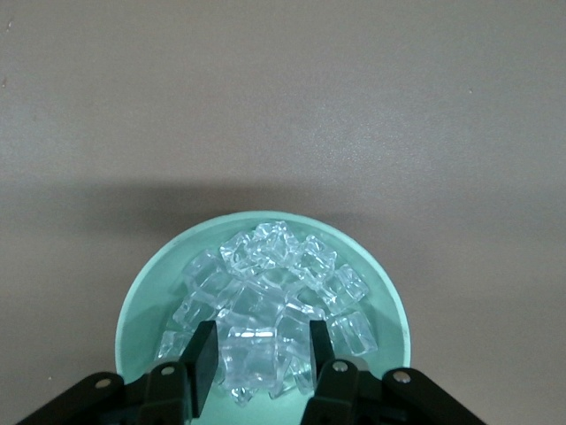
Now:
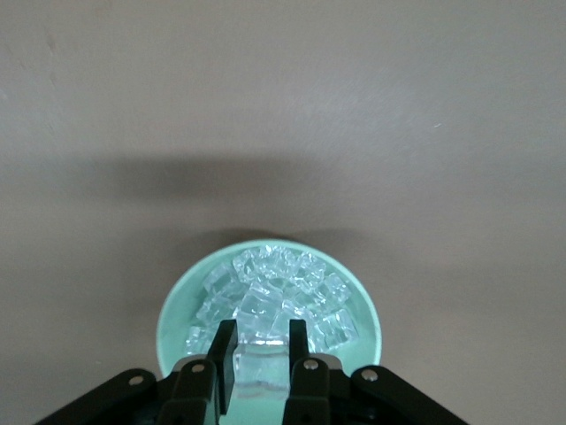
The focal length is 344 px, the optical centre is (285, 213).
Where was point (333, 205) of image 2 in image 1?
[345, 184]
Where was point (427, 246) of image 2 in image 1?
[459, 236]
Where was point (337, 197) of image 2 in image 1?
[349, 174]
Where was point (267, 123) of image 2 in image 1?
[266, 84]
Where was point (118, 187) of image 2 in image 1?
[83, 159]
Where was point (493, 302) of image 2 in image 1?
[540, 306]
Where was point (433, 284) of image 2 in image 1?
[467, 283]
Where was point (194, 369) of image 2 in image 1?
on the gripper
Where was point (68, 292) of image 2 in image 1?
[17, 291]
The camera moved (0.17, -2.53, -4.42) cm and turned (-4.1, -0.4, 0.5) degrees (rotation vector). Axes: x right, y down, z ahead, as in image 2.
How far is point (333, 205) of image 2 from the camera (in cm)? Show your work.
Match in image 1: (345, 184)
Lens distortion: small
Without the rotation = (345, 184) rotated by (4.1, 0.4, -0.5) degrees = (348, 158)
Parallax in y = 158 - 205 = -47 px
Pixels from centre = 158 - 213 = -55 px
Depth = (focal length * move down - pixels from centre * move ahead) / parallax = (344 * (-2.53) - (-55) * (-4.42)) / (-47) = (-870.32 - 243.1) / (-47) = -1113.42 / (-47) = 23.7 cm
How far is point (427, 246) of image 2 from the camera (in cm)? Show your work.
Match in image 1: (459, 236)
Lens distortion: small
Without the rotation = (459, 236) rotated by (4.1, 0.4, -0.5) degrees = (462, 210)
Parallax in y = 210 - 246 = -36 px
Pixels from centre = 210 - 213 = -3 px
Depth = (focal length * move down - pixels from centre * move ahead) / parallax = (344 * (-2.53) - (-3) * (-4.42)) / (-36) = (-870.32 - 13.26) / (-36) = -883.58 / (-36) = 24.5 cm
